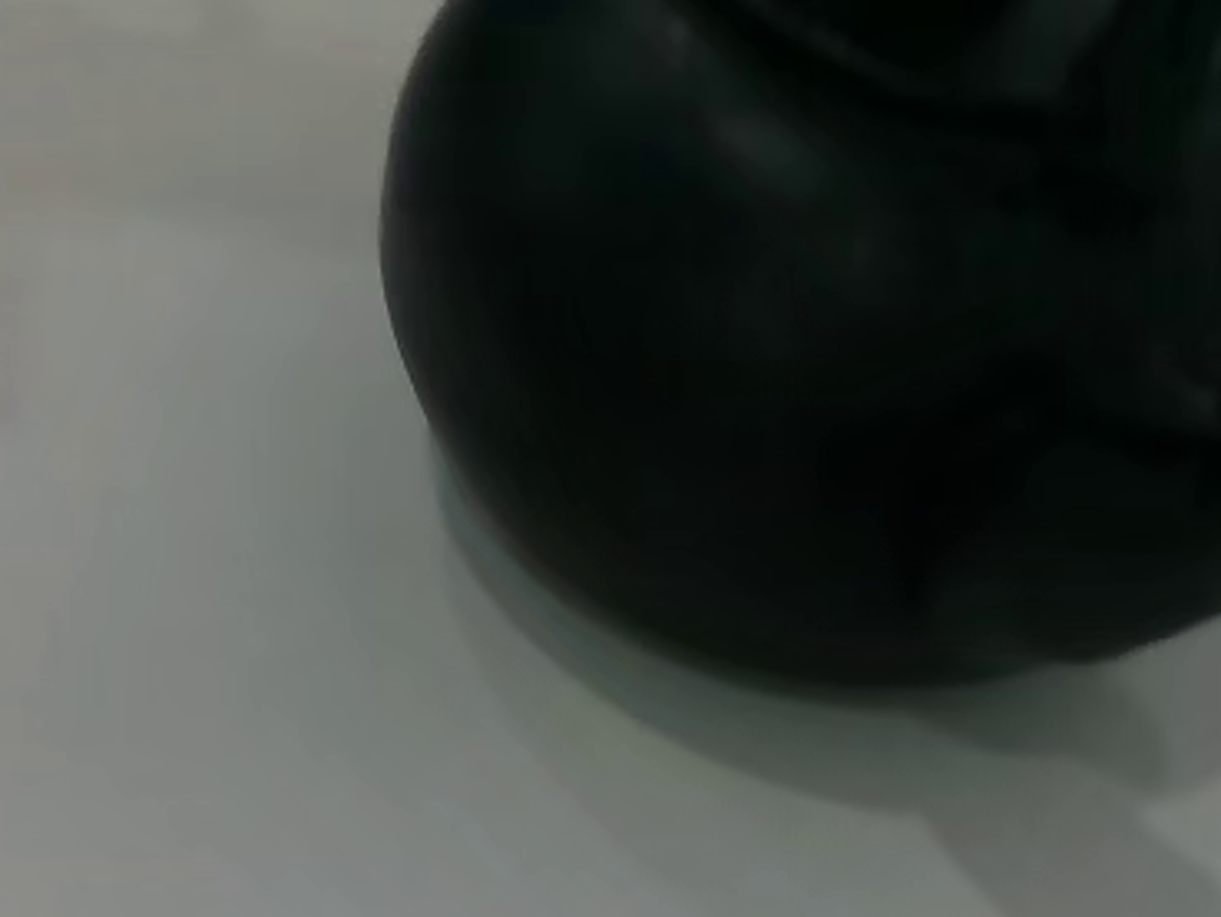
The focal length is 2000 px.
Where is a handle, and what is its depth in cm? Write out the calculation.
Position in the image: (1130, 100)
Endpoints: (1117, 0), (1218, 40)
Size in the image = sqrt((1218 - 1117)**2 + (40 - 0)**2) = 109 px
Real size ~ 1.2 cm
Distance from the camera = focal length * real size / size in the image = 2000 * 1.2 / 109 = 22.0 cm
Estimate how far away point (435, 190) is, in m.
0.251
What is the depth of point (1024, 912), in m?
0.263
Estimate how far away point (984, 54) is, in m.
0.228
